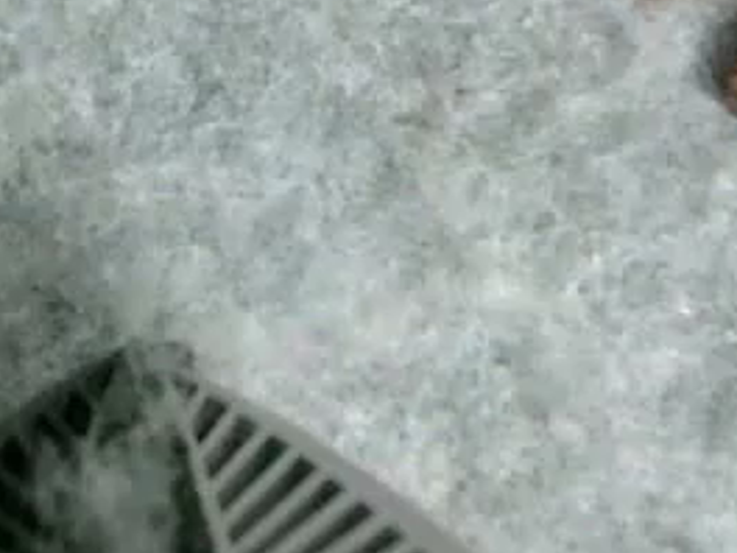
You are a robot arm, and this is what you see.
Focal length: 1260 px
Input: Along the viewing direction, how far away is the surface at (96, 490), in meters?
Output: 0.11 m or so.
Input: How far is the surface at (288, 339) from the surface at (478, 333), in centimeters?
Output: 2 cm
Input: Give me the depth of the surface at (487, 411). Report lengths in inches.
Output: 5 in.
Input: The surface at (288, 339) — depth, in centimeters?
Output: Estimated at 13 cm.
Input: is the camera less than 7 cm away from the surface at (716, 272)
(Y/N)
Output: N
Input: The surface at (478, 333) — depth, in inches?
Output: I'd estimate 5 in.
